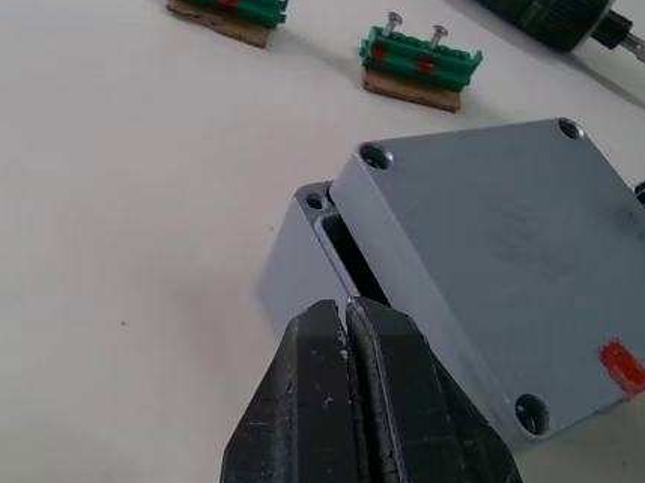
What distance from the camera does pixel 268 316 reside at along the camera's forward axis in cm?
16.5

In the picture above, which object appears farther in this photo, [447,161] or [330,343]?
[447,161]

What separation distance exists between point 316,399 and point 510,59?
0.874 ft

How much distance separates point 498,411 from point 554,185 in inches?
2.42

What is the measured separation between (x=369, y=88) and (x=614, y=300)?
0.466 feet

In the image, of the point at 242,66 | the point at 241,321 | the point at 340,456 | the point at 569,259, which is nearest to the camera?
the point at 340,456

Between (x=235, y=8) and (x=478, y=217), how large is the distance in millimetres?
152

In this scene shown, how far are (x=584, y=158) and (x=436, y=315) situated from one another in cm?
6.9

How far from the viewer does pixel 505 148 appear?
0.146 m

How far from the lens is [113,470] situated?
0.129 meters

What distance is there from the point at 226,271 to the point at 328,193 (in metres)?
0.045

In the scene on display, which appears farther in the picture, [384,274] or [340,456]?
[384,274]

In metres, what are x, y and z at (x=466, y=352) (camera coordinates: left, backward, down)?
(-0.027, -0.110, 0.021)

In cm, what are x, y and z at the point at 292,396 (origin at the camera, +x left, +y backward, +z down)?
(0.3, -6.7, 1.8)

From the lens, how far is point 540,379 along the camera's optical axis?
0.111 metres

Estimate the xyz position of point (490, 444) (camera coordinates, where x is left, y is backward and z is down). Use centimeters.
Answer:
(-1.9, -6.5, 2.2)

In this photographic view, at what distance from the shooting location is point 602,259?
13.5 cm

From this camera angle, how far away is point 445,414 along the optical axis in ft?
0.214

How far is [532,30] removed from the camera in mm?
305

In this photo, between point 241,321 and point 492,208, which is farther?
point 241,321

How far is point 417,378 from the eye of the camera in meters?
0.069

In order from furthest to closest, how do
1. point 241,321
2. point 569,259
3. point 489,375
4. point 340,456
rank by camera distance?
point 241,321 → point 569,259 → point 489,375 → point 340,456

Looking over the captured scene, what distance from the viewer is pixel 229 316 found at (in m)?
0.163
